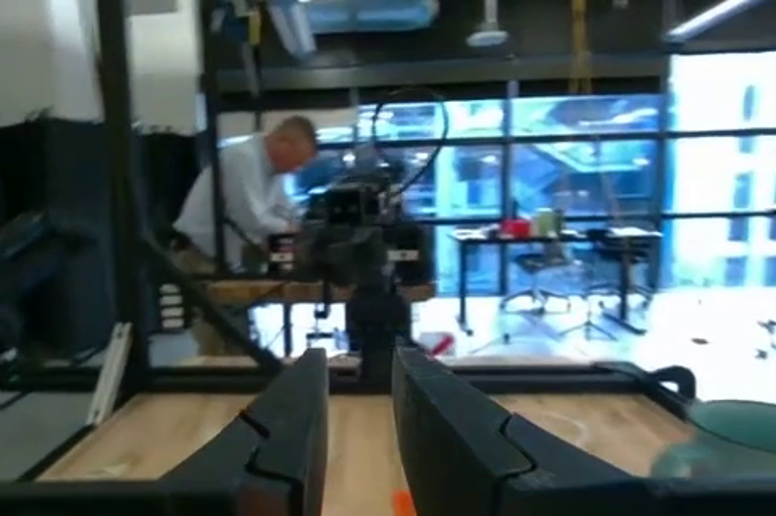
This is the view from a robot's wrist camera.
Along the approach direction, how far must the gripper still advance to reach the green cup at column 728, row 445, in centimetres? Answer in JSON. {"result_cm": 21.7}
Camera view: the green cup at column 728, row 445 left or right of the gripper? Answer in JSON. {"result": "right"}
